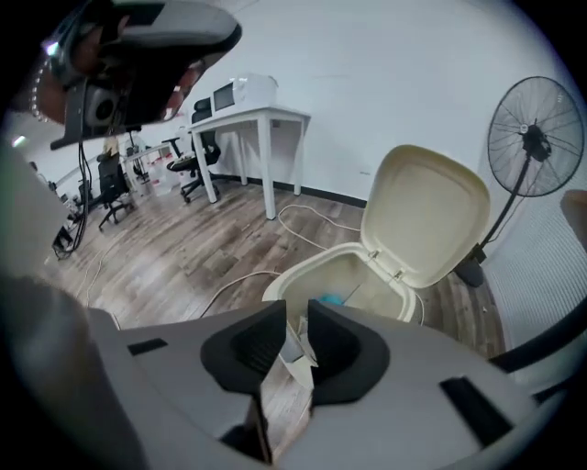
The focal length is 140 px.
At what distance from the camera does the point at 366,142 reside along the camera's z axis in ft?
3.184

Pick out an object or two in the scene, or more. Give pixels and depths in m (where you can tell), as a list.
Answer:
- white desk [261,117]: 0.654 m
- standing fan [534,137]
- cream trash bin [316,272]: 0.324 m

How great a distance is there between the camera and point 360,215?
121.7 cm

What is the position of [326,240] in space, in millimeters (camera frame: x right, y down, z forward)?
(209, 56, 952)

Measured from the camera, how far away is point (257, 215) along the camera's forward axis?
117.8cm

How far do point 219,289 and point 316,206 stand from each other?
1049mm

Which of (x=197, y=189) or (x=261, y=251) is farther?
(x=197, y=189)

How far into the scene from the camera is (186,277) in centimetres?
68.3

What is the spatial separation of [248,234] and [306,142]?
3.253ft

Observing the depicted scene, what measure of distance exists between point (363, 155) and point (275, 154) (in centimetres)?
87.9

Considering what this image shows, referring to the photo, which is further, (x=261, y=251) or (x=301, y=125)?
(x=301, y=125)

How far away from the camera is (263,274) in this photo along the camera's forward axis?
0.736m

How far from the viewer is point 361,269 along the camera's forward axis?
0.339 metres

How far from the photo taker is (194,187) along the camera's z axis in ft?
4.773

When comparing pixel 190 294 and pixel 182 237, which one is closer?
pixel 190 294

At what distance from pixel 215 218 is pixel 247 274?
28.13 inches

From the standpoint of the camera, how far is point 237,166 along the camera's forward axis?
1.682 m

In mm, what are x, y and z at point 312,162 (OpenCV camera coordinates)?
(160, -685, 1278)
